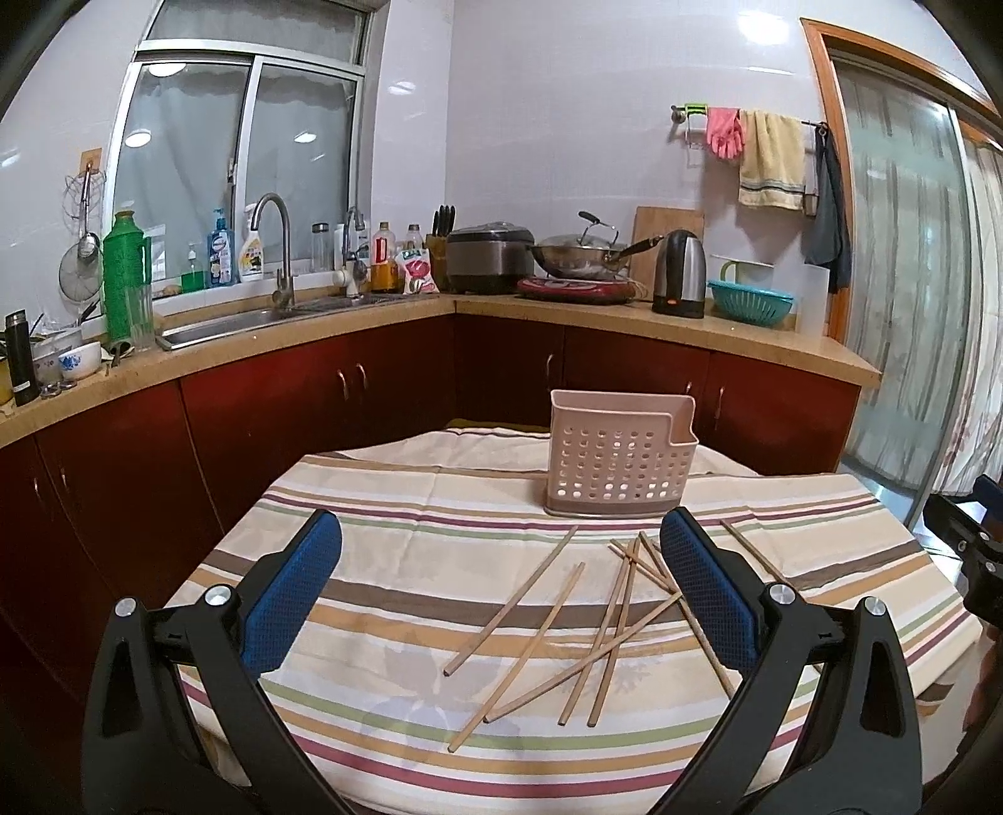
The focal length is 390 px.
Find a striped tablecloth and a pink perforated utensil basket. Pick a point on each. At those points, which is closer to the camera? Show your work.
Striped tablecloth: at (377, 564), depth ≈ 37.7 cm
Pink perforated utensil basket: at (618, 464), depth ≈ 43.7 cm
Compare the depths: 37.7 < 43.7
Answer: striped tablecloth
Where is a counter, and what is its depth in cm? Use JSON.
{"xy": [627, 313], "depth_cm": 89.3}
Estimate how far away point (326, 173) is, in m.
1.328
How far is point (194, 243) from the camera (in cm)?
86.4
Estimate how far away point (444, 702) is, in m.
0.233
